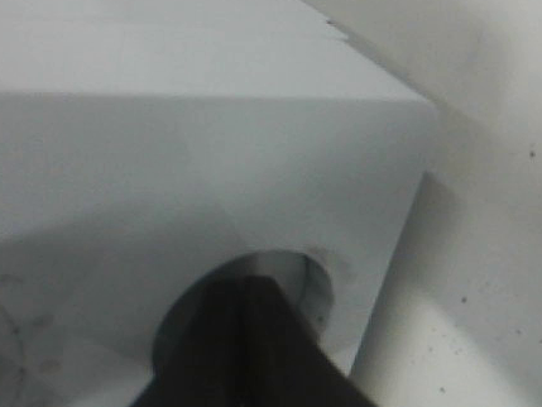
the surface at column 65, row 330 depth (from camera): 0.09 m.
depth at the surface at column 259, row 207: 0.10 m.
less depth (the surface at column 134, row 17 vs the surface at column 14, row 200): The surface at column 14, row 200.
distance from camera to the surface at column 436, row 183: 0.14 m.
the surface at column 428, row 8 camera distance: 0.13 m.
